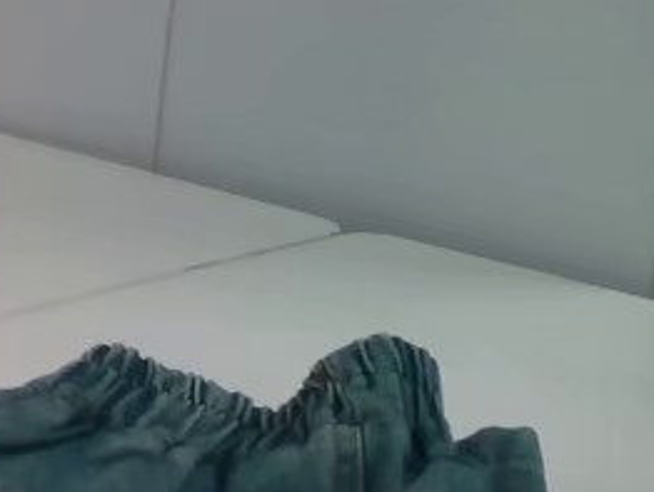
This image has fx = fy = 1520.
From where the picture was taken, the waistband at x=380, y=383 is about 51.2 centimeters away.
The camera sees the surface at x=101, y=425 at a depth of 53.1 centimeters.
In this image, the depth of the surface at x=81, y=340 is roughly 72.9 centimeters.
